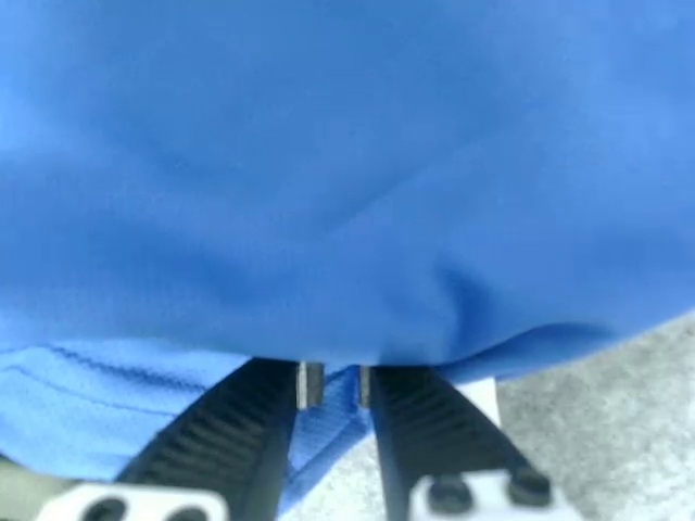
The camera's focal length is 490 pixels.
* **the surface at (675,460) z-depth:** 14.8 cm.
* **range the surface at (618,367) to the surface at (29,494):** 16.2 cm.
* **the surface at (534,450) depth:** 14.2 cm.
* **real distance the surface at (666,502) to the surface at (172,405):** 15.8 cm.
* **foreground pick, the surface at (664,365) vs the surface at (666,502):** The surface at (664,365).
* **viewer distance to the surface at (172,405):** 12.2 cm.
